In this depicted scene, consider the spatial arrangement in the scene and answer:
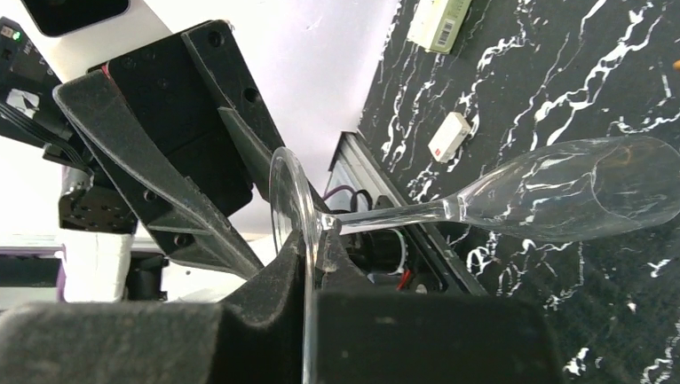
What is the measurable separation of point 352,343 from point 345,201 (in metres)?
0.71

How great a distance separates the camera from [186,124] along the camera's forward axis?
0.20 m

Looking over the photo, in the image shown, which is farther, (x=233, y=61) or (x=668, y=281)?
(x=668, y=281)

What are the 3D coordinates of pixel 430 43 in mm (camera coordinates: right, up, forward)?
(111, 183, 474)

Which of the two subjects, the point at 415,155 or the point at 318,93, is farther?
the point at 318,93

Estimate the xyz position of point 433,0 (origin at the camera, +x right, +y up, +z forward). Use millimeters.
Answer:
(115, 235, 469)

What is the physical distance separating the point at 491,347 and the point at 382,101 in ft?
2.08

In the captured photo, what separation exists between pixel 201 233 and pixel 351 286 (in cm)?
11.3

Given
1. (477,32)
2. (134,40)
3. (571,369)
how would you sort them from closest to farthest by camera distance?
1. (571,369)
2. (134,40)
3. (477,32)

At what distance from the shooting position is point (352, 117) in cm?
73.3

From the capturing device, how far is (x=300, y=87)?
0.68 metres

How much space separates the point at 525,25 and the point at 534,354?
0.43 meters

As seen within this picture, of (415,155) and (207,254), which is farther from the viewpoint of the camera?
(415,155)

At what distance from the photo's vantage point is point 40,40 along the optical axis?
165mm

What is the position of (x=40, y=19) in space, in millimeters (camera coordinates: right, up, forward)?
(-125, 72, 157)

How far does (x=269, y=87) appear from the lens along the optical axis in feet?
2.18

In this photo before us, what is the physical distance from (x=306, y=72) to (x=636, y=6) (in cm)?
47.4

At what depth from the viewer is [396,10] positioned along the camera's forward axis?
2.026 ft

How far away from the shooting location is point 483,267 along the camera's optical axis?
414mm

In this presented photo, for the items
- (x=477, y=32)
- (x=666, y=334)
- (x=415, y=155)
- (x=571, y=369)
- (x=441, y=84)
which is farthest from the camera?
(x=415, y=155)

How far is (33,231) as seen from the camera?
0.70 m

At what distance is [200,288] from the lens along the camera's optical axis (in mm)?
470

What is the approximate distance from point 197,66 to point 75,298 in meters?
0.34
